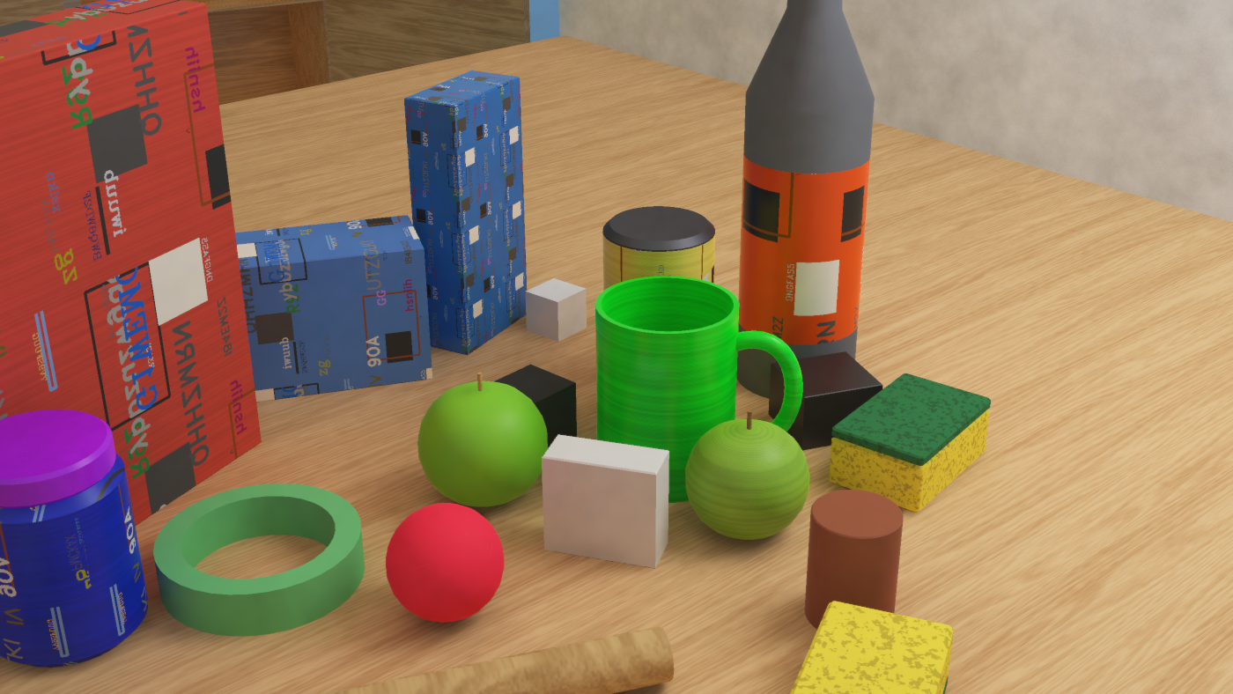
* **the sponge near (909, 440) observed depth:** 78.7 centimetres
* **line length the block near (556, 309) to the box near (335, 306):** 15.6 centimetres
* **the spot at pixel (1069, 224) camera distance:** 118.8 centimetres
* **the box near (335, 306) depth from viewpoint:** 89.7 centimetres
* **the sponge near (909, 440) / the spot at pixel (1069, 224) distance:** 47.8 centimetres
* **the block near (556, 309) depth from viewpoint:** 97.8 centimetres
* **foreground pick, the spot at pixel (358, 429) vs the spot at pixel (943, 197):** The spot at pixel (358, 429)
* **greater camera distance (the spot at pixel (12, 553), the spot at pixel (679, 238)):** The spot at pixel (679, 238)
